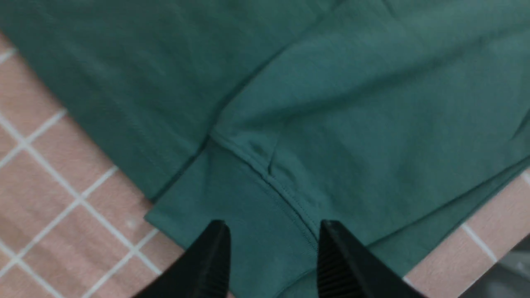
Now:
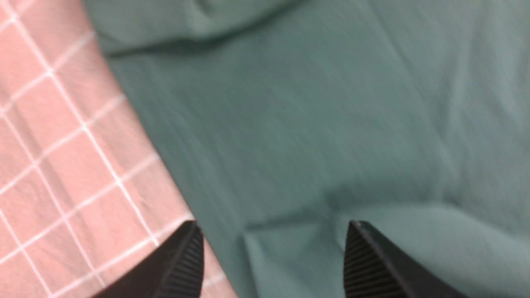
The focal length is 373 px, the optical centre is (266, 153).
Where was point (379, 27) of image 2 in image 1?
out of view
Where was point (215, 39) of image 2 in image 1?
out of view
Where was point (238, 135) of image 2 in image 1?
out of view
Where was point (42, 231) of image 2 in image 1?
out of view
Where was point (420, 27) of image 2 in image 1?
out of view
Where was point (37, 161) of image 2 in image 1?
out of view
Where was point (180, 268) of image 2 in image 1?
on the gripper
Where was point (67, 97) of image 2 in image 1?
out of view
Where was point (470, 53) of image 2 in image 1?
out of view
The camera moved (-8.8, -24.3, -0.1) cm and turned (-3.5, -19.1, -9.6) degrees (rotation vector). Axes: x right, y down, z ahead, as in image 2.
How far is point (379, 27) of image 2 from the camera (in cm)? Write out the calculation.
Same point in image 1: out of view, so can't triangulate
Estimated depth ≈ 17.5 cm
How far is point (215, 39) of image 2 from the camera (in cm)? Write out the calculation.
Same point in image 1: out of view, so can't triangulate
Estimated depth ≈ 19.4 cm
